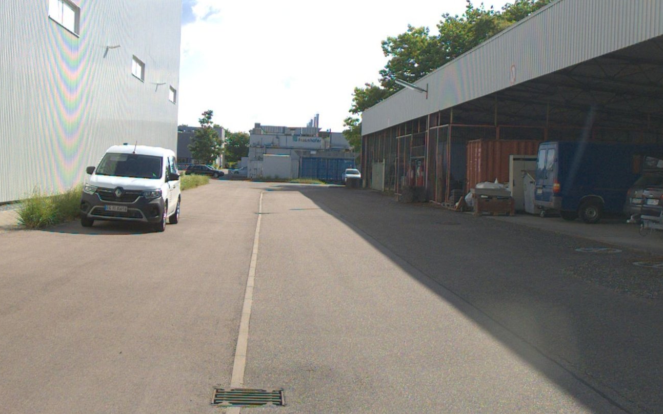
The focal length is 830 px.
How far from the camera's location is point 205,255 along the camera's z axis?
46.2ft

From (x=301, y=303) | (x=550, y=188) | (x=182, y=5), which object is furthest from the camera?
(x=182, y=5)

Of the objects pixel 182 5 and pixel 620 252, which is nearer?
pixel 620 252

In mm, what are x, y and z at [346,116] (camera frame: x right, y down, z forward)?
(1368, -7852, 74887)

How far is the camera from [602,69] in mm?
26914

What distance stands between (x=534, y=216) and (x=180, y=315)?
20.0m

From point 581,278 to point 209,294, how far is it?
5300 millimetres

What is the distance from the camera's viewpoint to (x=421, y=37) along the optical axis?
72.5m

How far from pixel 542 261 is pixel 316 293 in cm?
521

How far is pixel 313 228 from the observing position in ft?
68.6

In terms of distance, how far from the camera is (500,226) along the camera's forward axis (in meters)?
22.4

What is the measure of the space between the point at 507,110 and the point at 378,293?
41317mm

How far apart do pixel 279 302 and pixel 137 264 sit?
139 inches

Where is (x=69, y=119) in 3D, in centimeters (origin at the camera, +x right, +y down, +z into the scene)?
(-917, -293, 2851)

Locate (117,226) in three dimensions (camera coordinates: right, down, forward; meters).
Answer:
(-4.88, 0.43, 18.67)

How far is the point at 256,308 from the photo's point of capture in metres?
9.30

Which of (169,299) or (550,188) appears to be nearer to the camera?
(169,299)

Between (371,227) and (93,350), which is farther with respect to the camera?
(371,227)

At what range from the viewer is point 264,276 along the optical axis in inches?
469

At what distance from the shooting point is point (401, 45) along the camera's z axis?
239 feet

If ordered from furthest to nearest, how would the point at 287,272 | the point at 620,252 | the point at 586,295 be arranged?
the point at 620,252
the point at 287,272
the point at 586,295

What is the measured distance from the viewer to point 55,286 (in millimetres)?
9802

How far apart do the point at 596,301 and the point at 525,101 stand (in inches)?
1324
